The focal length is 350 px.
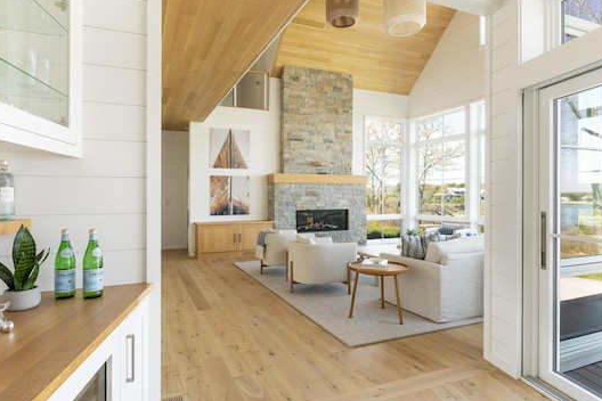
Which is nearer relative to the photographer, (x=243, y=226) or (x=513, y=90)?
(x=513, y=90)

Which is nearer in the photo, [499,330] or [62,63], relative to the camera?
[62,63]

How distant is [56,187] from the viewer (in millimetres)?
1503

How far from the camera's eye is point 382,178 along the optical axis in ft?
30.5

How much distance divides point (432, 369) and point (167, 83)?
185 inches

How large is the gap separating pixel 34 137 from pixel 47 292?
68cm

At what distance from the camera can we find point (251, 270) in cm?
607

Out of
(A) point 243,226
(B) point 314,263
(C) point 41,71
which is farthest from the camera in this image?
(A) point 243,226

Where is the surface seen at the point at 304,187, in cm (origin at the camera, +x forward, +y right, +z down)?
(807, 9, -30)

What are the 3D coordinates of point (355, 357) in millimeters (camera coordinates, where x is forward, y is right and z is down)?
(2790, 427, 1240)

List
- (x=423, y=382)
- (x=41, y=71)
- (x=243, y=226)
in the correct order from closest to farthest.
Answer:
1. (x=41, y=71)
2. (x=423, y=382)
3. (x=243, y=226)

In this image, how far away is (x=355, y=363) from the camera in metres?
2.67

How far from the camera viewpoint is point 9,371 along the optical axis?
813 mm

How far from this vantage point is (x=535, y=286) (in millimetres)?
2411

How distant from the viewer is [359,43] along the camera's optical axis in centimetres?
810

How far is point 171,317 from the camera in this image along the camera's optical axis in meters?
3.68

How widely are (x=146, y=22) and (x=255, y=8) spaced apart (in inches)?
63.8

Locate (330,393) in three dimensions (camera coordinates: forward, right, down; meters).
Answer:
(2.25, 0.18, 1.23)

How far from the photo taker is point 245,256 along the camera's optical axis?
7405 mm

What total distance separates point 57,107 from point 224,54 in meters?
2.92

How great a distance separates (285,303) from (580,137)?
3202 mm

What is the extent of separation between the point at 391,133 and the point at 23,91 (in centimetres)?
901

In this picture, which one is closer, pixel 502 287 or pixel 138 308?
pixel 138 308
